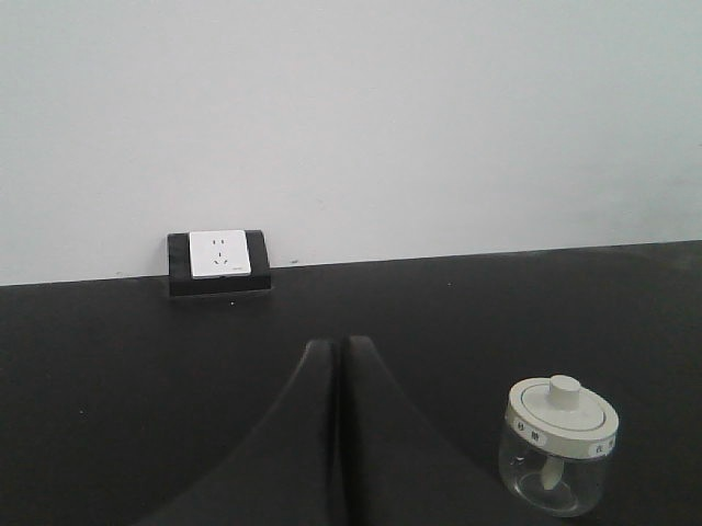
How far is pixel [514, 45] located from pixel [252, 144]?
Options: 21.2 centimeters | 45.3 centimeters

45.3 centimeters

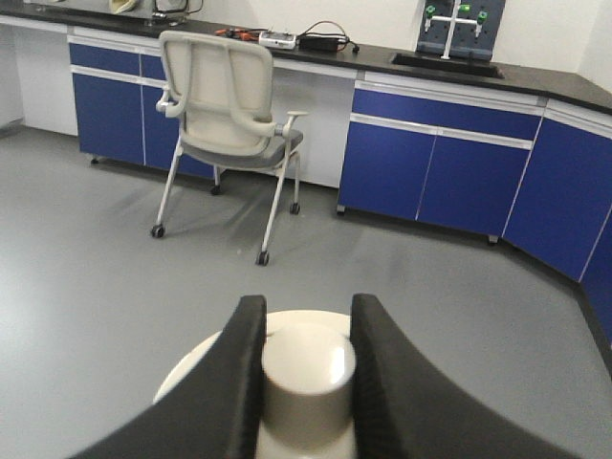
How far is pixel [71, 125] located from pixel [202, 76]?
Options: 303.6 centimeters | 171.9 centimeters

171.9 centimeters

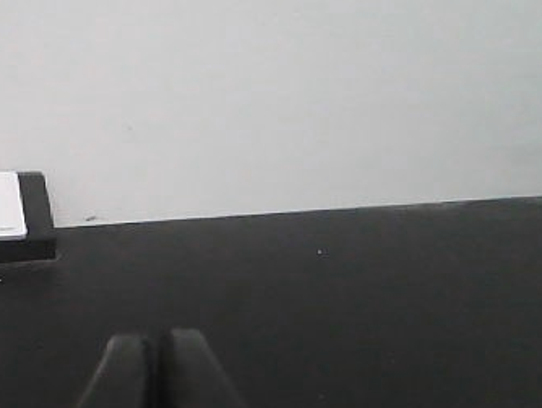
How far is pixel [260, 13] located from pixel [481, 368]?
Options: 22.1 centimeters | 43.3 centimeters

43.3 centimeters

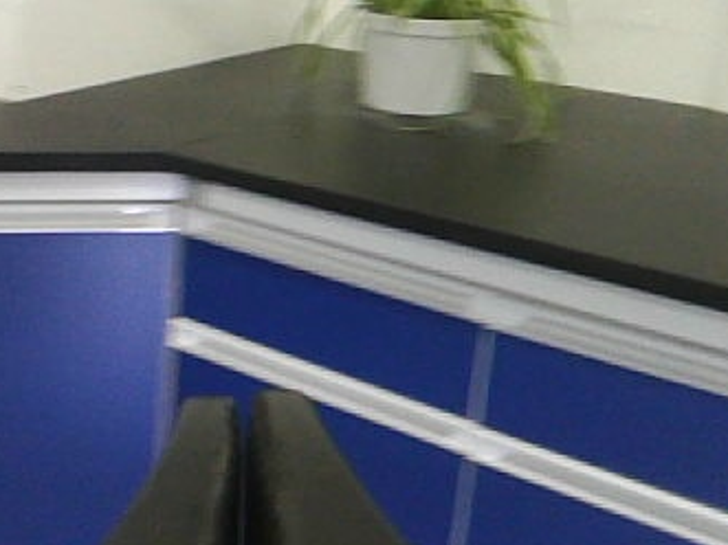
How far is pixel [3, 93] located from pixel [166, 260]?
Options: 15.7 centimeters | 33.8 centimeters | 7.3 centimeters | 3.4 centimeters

33.8 centimeters

